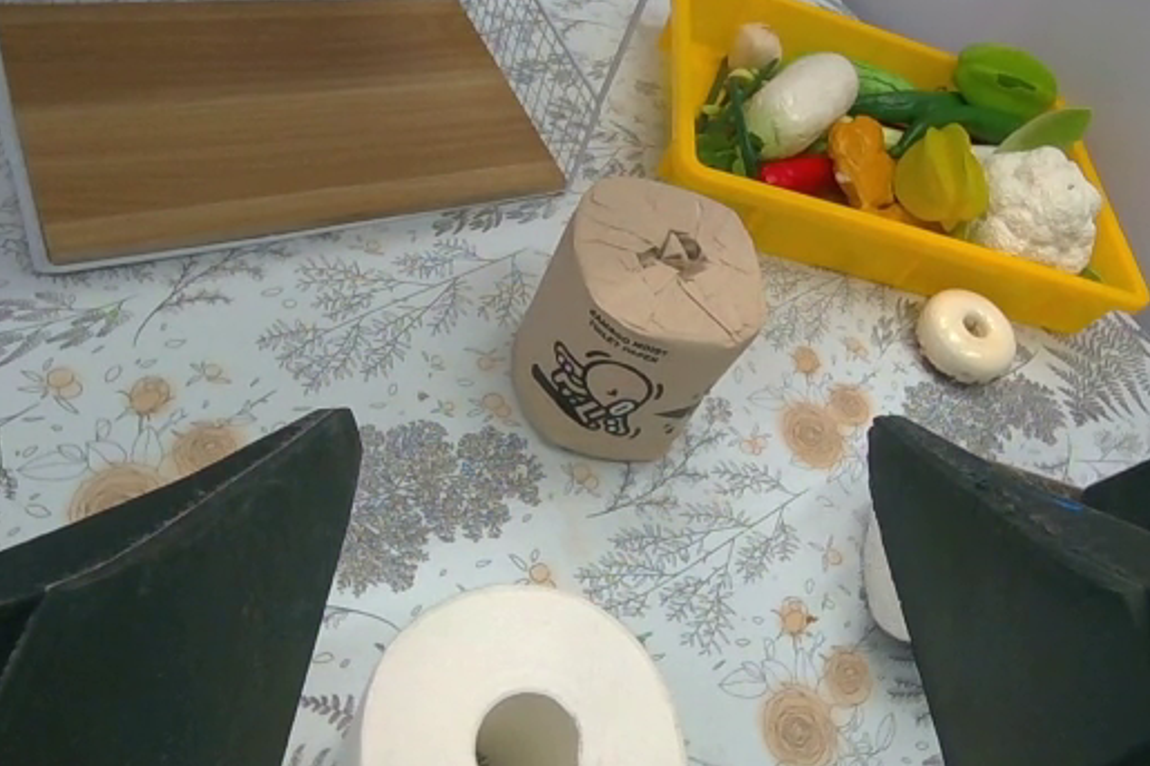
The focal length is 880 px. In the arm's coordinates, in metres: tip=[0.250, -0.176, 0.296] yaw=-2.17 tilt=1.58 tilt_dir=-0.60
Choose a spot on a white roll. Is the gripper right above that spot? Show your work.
White roll: at (514, 731)
Going straight down, the gripper lands at: (423, 717)
Offset right in the picture ~ 0.034 m
Offset up in the picture ~ 0.002 m
Picture right, in the arm's axes = (cos(yaw), sin(yaw)) = (cos(-2.17), sin(-2.17)) = (-0.564, -0.826)
Picture up, in the arm's axes = (-sin(yaw), cos(yaw)) = (0.826, -0.564)
Move = offset right * picture right + offset up * picture up = 0.034 * (-0.564, -0.826) + 0.002 * (0.826, -0.564) = (-0.018, -0.029) m
Goal = tip + move = (0.250, -0.176) + (-0.018, -0.029) = (0.232, -0.205) m
Distance to move = sqrt((-0.018)**2 + (-0.029)**2) = 0.034 m
Lined up (within 0.02 m)? 0.034 >= 0.02, so no
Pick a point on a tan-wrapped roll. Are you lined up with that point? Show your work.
Tan-wrapped roll: at (648, 307)
Going straight down, the gripper lands at: (423, 717)
Offset right in the picture ~ 0.072 m
Offset up in the picture ~ 0.179 m
Picture right, in the arm's axes = (cos(yaw), sin(yaw)) = (cos(-2.17), sin(-2.17)) = (-0.564, -0.826)
Picture up, in the arm's axes = (-sin(yaw), cos(yaw)) = (0.826, -0.564)
Move = offset right * picture right + offset up * picture up = 0.072 * (-0.564, -0.826) + 0.179 * (0.826, -0.564) = (0.107, -0.160) m
Goal = tip + move = (0.250, -0.176) + (0.107, -0.160) = (0.357, -0.336) m
Distance to move = sqrt(0.107**2 + (-0.160)**2) = 0.192 m
Lined up (within 0.02 m)? 0.192 >= 0.02, so no
